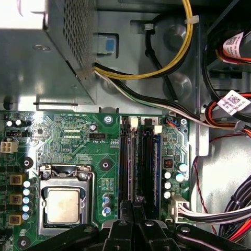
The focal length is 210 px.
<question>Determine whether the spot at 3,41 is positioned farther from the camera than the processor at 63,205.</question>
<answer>nope</answer>
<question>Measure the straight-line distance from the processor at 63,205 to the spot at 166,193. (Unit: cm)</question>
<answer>They're about 9.4 centimeters apart.</answer>
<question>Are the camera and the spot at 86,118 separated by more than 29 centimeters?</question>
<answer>nope</answer>
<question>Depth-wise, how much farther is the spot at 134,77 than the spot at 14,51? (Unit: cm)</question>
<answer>It's 9.8 centimeters deeper.</answer>
